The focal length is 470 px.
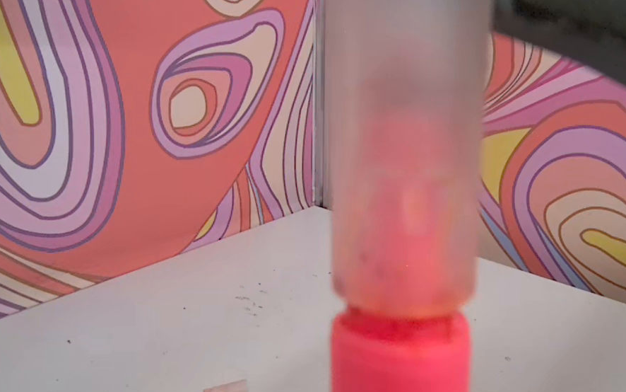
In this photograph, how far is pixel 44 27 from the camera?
580 millimetres

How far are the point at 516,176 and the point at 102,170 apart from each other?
558 millimetres

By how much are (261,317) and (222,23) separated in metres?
0.411

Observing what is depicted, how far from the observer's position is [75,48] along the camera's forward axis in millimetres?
605

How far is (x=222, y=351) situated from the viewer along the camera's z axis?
478 mm

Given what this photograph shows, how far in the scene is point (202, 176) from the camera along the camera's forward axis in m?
0.746

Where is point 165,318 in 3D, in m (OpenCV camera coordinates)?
(-0.154, 0.126, 0.537)

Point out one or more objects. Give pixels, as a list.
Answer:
- pale translucent cap (405, 85)

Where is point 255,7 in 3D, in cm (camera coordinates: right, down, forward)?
(-7.7, -26.1, 76.9)

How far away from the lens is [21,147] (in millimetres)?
580

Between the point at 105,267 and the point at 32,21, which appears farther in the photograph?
the point at 105,267

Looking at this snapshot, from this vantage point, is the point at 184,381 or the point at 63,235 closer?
the point at 184,381

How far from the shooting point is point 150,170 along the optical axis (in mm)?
687

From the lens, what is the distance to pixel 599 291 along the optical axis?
614 mm

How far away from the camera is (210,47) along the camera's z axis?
72.6 cm

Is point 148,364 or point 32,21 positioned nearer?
point 148,364

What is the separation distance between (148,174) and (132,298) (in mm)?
173

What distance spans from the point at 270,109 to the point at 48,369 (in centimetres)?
48.7
